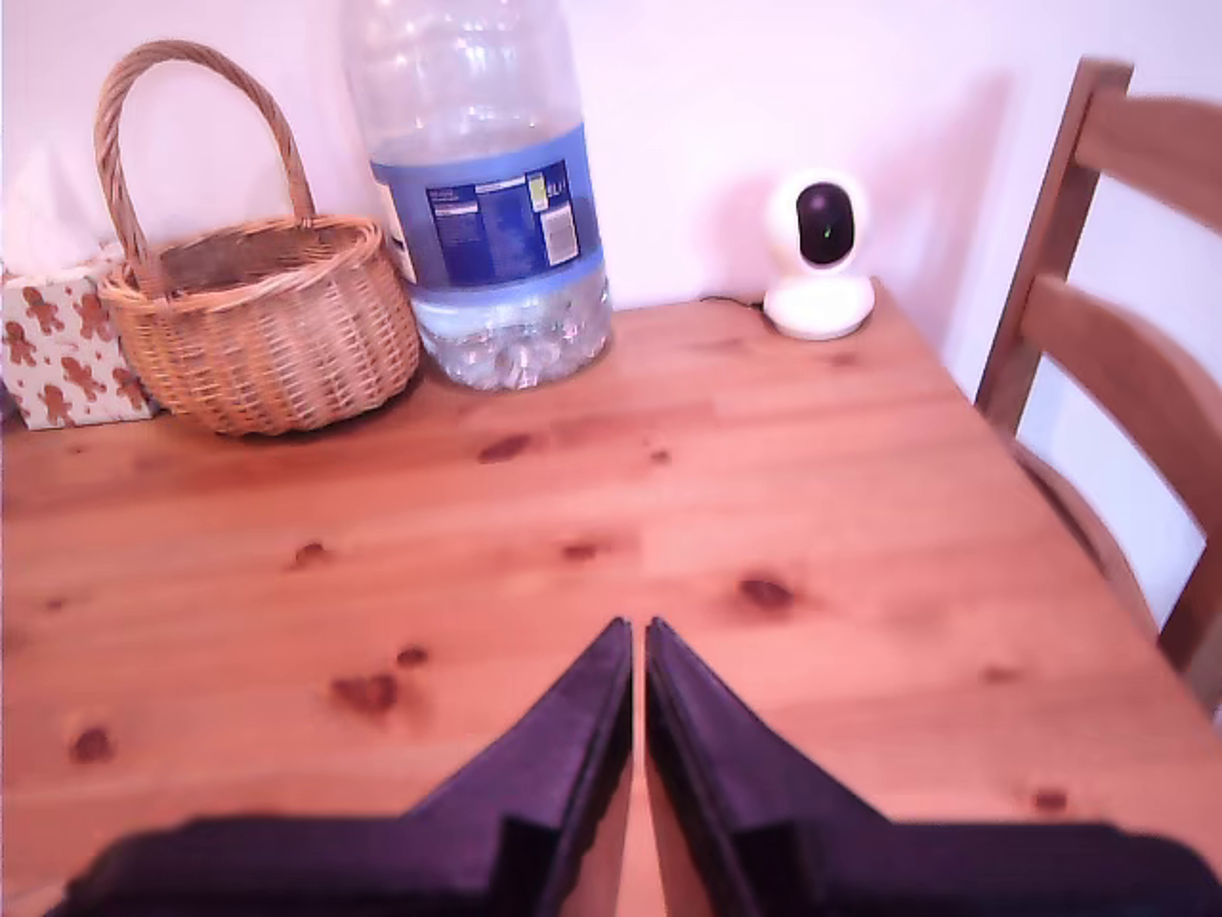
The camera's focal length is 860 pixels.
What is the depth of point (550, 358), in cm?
66.9
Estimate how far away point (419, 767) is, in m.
0.376
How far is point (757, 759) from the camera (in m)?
0.088
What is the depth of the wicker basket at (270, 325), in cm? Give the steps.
Real size: about 27.8 cm
Edge pixels: (154, 43), (306, 429)
Size in pixels = sqrt((306 - 154)^2 + (429 - 43)^2) = 415 px
Distance from the camera = focal length * real size / size in pixels = 860 * 27.8 / 415 = 57.6 cm
